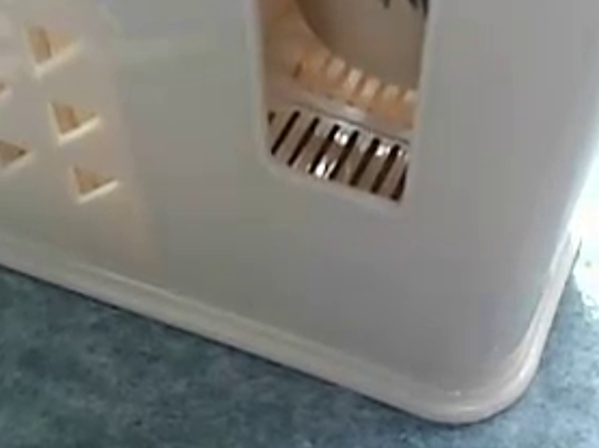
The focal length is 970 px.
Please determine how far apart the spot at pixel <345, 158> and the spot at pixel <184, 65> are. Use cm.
2.6cm

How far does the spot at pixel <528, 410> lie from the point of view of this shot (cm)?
18.4cm

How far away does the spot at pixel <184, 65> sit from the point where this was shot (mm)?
141mm

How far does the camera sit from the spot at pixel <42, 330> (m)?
0.196m

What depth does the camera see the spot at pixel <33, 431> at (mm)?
182mm

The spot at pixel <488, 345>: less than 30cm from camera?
Yes

